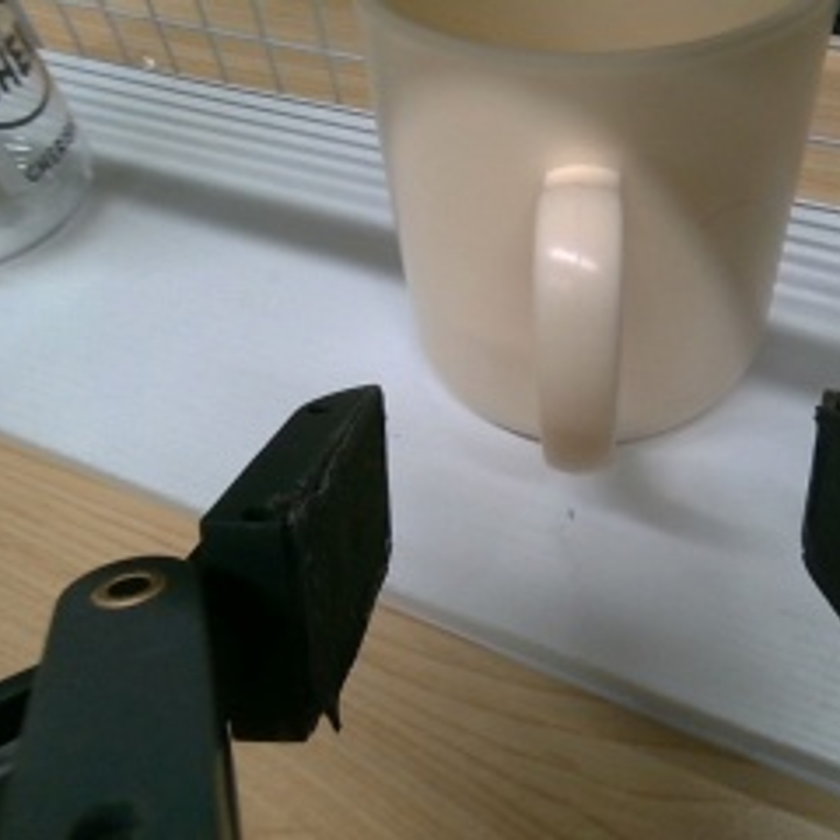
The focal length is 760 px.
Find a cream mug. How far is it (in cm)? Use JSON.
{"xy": [593, 120], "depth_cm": 10.8}
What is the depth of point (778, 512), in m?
0.161
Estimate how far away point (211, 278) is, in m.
0.215
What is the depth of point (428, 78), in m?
0.114
